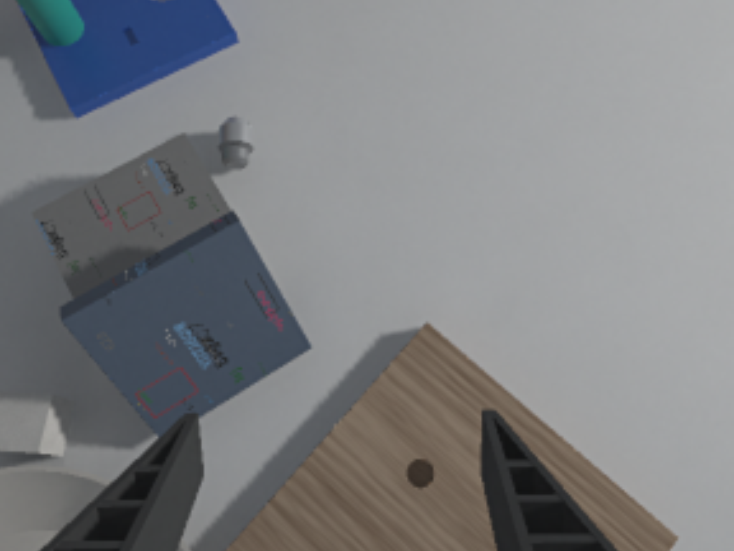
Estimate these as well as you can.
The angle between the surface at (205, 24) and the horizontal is 0°.
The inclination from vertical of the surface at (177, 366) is 38°.
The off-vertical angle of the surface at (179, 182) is 90°.
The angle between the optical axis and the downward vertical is 17°.
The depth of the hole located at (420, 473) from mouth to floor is 1cm.
